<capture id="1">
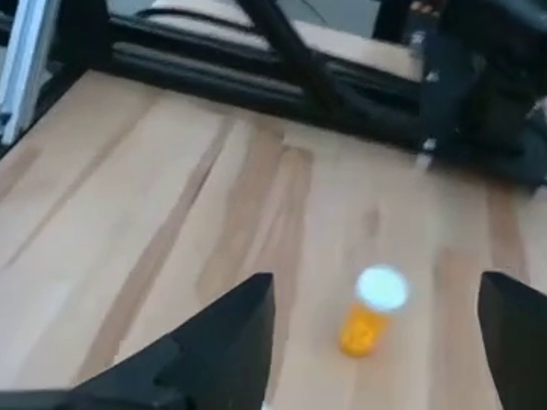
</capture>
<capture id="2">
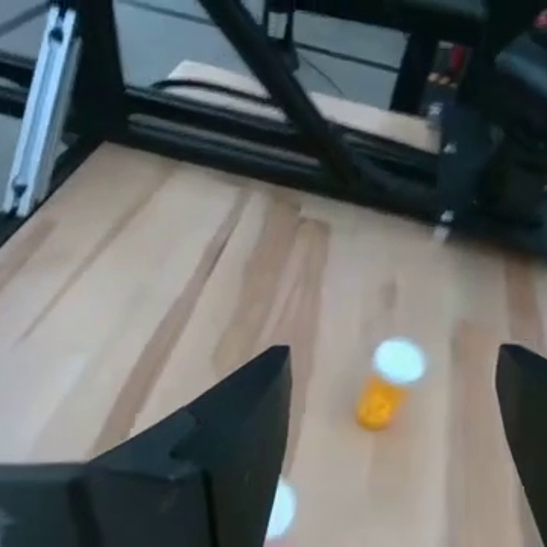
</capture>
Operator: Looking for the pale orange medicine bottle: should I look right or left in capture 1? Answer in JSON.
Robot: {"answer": "right"}
